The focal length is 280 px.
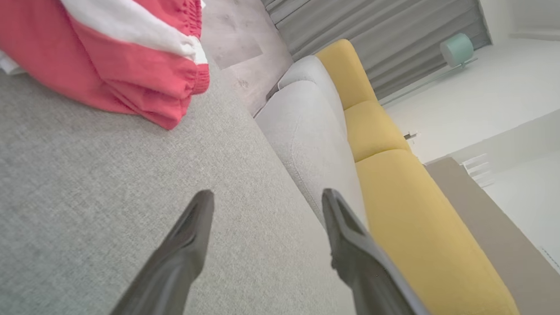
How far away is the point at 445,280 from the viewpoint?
80.6 centimetres

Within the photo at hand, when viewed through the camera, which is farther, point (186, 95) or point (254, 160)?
point (254, 160)

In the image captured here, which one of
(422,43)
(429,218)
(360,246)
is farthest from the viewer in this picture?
(422,43)

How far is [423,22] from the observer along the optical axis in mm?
3276

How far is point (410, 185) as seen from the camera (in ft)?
4.27

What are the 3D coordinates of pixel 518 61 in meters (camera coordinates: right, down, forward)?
(2.113, -0.856, 2.520)

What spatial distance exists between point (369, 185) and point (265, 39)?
5.833 feet

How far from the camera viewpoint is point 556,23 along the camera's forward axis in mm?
2568

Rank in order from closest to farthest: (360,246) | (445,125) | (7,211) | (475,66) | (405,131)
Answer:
(360,246), (7,211), (445,125), (405,131), (475,66)

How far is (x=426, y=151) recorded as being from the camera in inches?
80.54

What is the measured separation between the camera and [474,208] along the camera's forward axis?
4.553ft

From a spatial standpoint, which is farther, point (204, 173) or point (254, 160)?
point (254, 160)

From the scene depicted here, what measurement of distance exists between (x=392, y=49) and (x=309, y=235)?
359.1 centimetres

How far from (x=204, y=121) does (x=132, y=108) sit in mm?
91

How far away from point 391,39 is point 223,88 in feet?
11.70

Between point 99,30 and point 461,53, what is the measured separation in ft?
11.25

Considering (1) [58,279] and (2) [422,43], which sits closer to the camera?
(1) [58,279]

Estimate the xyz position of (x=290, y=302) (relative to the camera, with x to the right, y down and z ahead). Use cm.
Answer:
(1.0, 14.1, 25.7)

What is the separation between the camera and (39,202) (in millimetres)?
120

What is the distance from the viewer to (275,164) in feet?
1.33

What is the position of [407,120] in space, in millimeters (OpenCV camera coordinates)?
(1206, -351, 2701)

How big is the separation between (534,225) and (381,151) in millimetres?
871

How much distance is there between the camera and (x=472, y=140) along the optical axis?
1870 millimetres
